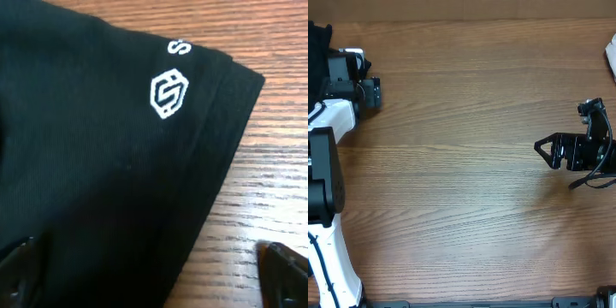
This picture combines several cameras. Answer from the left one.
depth to the short sleeve near (136,146) (cm): 11.1
the small white logo near (168,92) width, estimated (cm): 1.8
camera depth of the small white logo near (168,92) (cm): 11.4
